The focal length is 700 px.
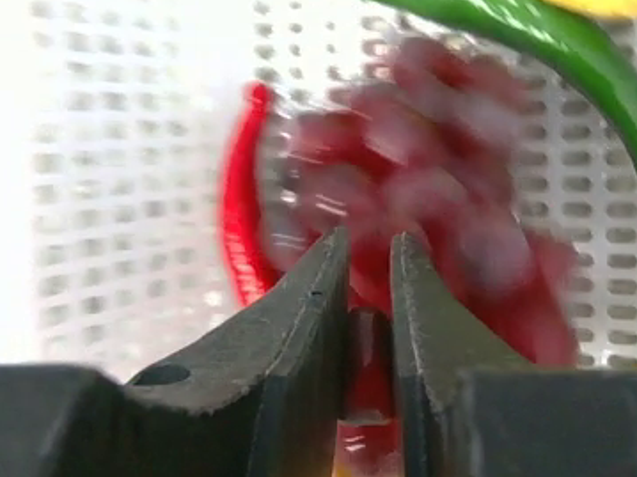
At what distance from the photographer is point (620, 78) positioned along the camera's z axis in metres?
0.21

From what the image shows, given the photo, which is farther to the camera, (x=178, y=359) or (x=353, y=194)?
(x=353, y=194)

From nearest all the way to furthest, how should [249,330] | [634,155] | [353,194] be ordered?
[249,330]
[353,194]
[634,155]

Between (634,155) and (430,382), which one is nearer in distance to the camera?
(430,382)

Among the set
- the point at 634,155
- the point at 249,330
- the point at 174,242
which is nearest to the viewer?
the point at 249,330

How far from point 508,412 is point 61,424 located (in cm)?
2.1

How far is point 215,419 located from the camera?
50mm

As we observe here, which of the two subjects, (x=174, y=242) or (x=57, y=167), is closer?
(x=57, y=167)

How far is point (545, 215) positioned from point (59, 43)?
0.604ft

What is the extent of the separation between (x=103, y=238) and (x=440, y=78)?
134mm

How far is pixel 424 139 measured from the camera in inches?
7.87

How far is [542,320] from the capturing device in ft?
0.59

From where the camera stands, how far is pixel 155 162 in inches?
10.80

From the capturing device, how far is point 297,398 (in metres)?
0.08

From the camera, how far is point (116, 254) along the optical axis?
26.5cm

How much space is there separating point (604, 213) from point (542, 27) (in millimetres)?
75

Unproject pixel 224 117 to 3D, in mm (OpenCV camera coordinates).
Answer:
(-39, -51, 296)

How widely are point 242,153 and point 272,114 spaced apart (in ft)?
0.07

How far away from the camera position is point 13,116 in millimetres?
231

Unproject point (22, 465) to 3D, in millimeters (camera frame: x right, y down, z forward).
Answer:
(-13, 10, 34)

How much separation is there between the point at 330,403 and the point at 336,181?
0.307ft

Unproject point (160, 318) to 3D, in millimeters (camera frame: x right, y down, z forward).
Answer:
(-61, 30, 284)

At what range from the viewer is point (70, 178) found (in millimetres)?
248
